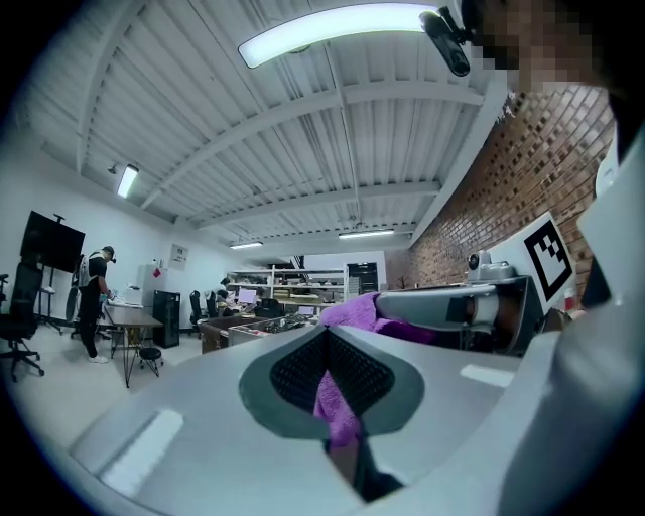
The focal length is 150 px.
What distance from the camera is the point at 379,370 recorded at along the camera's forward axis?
0.06 meters

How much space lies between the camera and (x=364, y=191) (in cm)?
272.6

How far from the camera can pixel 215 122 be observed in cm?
127.2

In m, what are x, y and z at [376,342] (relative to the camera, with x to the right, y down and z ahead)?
(0.027, 0.054, 0.075)

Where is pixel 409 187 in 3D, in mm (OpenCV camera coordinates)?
(1538, -1104, 2564)

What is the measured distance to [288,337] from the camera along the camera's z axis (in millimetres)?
84

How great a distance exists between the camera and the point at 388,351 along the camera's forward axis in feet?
0.21

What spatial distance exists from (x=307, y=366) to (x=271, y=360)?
0.096ft

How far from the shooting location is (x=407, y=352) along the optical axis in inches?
2.43

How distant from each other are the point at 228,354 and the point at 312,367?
5.3cm

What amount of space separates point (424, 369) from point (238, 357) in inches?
3.34

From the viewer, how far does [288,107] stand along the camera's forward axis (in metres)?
1.26

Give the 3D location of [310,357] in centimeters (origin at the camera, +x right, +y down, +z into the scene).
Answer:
(-1.1, 6.9, 8.2)

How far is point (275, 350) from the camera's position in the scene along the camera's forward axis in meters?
0.07

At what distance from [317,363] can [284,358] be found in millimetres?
35

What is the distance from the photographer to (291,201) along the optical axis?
2.95 meters

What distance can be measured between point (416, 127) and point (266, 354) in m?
2.58
